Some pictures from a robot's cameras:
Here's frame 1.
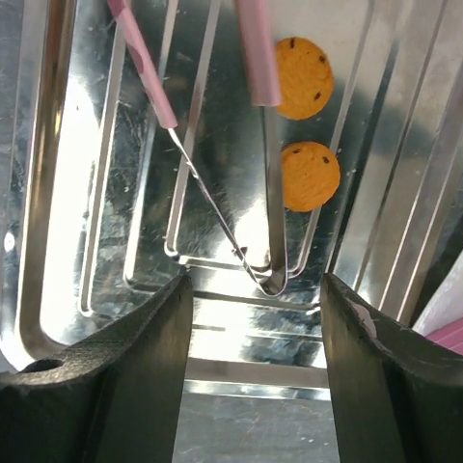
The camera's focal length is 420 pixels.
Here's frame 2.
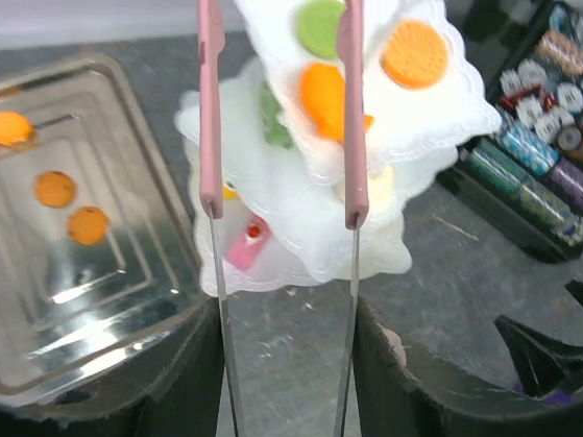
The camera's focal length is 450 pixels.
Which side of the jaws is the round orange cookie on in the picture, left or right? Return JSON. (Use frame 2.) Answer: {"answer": "left"}
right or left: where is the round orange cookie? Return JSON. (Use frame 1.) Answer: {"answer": "right"}
